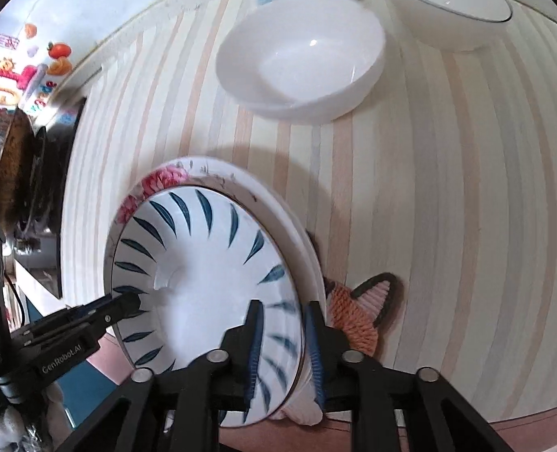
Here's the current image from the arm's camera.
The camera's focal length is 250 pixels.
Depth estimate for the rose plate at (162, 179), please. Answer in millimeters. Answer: The depth is 168 mm.
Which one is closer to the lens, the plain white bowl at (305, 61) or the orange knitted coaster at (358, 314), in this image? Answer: The orange knitted coaster is nearer the lens.
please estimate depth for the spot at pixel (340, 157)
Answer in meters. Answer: Roughly 0.164 m.
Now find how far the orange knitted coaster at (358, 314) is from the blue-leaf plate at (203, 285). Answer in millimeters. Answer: Best guess: 114 mm.
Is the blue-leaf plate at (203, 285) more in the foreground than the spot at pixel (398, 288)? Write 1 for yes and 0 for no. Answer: 0
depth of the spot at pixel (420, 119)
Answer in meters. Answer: 0.144 m.
